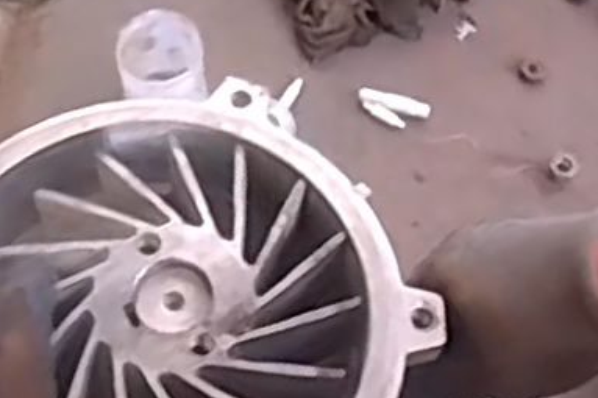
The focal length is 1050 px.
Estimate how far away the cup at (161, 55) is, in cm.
94.6
